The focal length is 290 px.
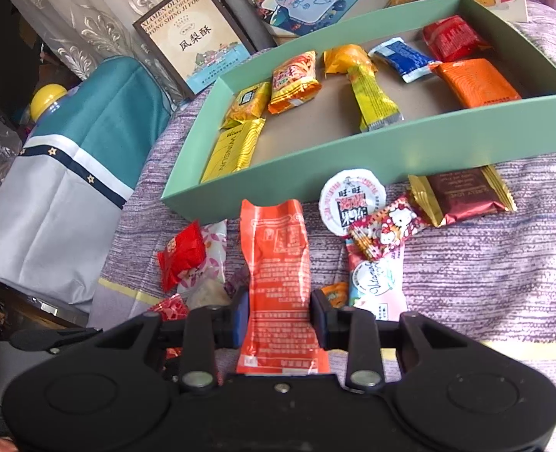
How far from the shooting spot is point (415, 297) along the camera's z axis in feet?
0.532

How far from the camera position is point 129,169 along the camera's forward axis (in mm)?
495

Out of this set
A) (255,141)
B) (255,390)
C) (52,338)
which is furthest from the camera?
(255,141)

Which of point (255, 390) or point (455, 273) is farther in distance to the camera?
point (455, 273)

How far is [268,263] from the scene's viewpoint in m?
0.145

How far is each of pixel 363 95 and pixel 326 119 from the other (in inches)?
2.42

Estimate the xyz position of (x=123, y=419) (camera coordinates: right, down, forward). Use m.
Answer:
(-0.029, 0.037, 0.039)

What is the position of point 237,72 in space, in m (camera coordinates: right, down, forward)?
(-0.061, -0.228, 0.378)

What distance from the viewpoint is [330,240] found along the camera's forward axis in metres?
0.217

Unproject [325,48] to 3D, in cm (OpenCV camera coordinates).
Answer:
(6.3, -23.8, 32.8)

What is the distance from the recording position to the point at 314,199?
0.797ft

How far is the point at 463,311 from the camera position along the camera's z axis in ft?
0.460

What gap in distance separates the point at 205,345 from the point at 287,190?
0.179m

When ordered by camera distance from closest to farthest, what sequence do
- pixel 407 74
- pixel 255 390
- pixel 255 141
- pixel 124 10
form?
pixel 255 390, pixel 407 74, pixel 255 141, pixel 124 10

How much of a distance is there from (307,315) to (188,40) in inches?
22.05

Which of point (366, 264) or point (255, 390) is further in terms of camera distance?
point (366, 264)

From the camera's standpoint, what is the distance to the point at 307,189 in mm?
231

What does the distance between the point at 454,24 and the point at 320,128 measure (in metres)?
0.213

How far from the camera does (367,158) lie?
0.191 metres

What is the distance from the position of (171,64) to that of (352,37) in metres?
0.367

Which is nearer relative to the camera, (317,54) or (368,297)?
(368,297)

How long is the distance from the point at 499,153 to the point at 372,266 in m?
0.130

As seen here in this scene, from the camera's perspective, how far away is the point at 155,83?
0.560 meters
